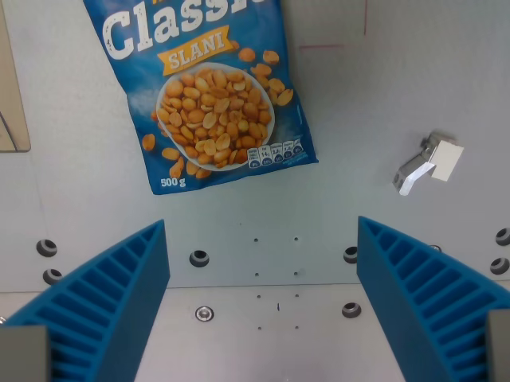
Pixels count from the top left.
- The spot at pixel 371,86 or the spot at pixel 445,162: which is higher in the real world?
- the spot at pixel 445,162
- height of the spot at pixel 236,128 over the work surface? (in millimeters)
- roughly 26 millimeters
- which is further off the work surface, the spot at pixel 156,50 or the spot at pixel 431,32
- the spot at pixel 156,50
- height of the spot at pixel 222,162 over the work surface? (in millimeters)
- roughly 25 millimeters
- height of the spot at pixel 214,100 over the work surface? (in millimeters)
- roughly 32 millimeters
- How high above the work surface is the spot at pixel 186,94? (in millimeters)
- roughly 33 millimeters
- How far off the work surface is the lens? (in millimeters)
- roughly 378 millimeters
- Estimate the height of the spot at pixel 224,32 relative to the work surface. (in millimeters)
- roughly 38 millimeters
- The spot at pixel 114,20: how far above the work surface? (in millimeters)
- roughly 30 millimeters
